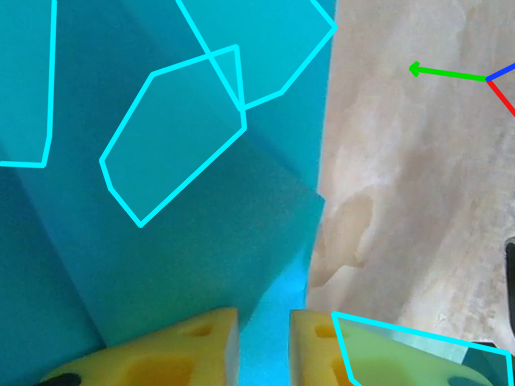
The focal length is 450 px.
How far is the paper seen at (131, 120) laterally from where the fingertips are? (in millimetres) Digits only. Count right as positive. -19
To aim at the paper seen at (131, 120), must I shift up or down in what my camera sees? up
